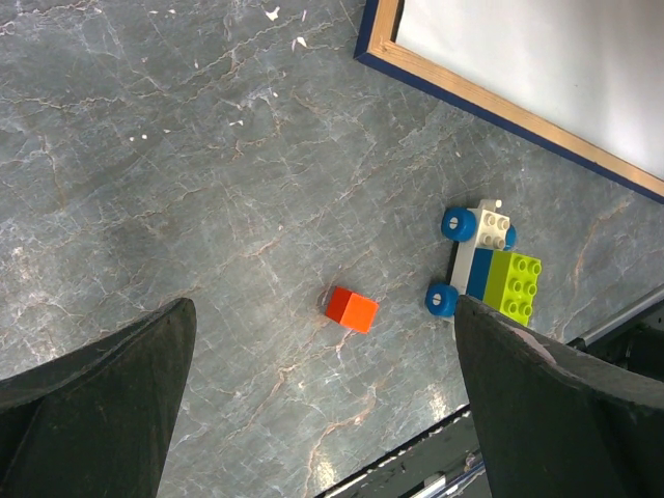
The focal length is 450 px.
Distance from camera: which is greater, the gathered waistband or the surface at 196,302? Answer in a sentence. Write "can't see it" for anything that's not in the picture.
can't see it
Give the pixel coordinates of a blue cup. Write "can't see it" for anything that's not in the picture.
can't see it
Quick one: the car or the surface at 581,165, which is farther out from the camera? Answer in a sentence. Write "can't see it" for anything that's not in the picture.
The surface at 581,165 is farther.
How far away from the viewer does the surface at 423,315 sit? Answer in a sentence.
It's roughly 38.0 centimeters from the lens.
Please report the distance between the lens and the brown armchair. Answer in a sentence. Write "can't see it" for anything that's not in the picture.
can't see it
